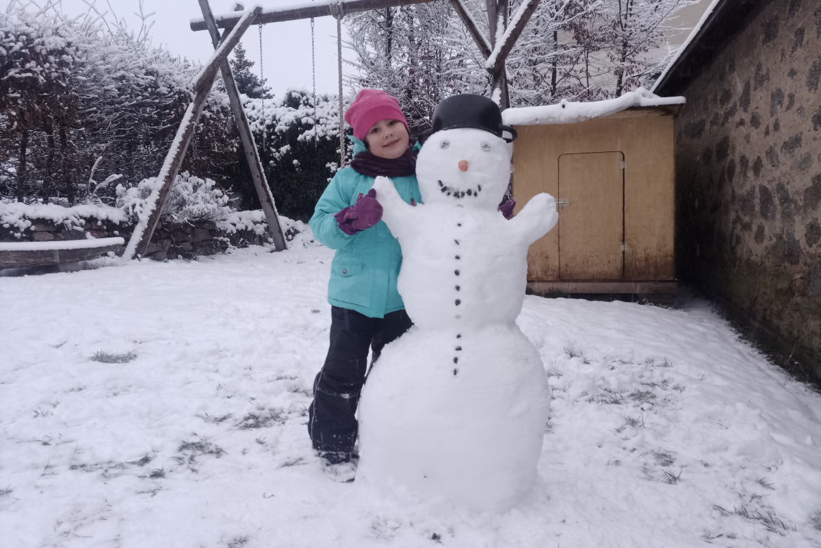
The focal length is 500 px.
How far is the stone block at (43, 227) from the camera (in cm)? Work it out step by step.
Edge pixels: (31, 226), (56, 227)
Physical span ≈ 30.1 cm
Span in pixels = sqrt((56 - 31)^2 + (227 - 226)^2) = 25 px
Depth = focal length * physical span / span in pixels = 500 * 30.1 / 25 = 602.0 cm
